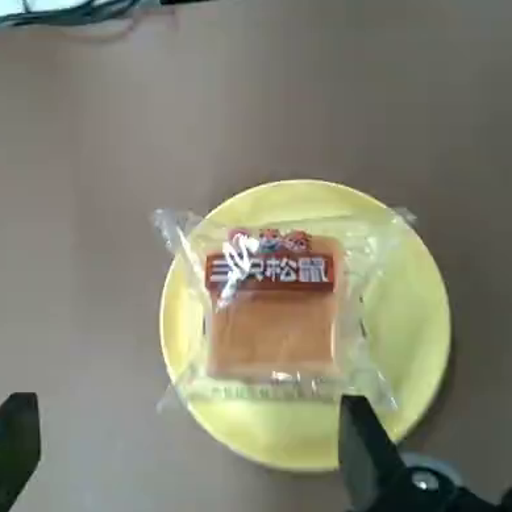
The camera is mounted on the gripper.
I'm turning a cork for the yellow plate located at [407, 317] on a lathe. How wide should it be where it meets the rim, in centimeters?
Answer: 18 cm
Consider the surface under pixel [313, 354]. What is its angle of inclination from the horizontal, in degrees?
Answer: 8°
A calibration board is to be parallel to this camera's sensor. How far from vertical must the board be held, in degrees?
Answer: 85°
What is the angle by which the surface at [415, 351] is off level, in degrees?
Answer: 26°
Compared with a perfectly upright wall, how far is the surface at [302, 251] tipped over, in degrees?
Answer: 65°
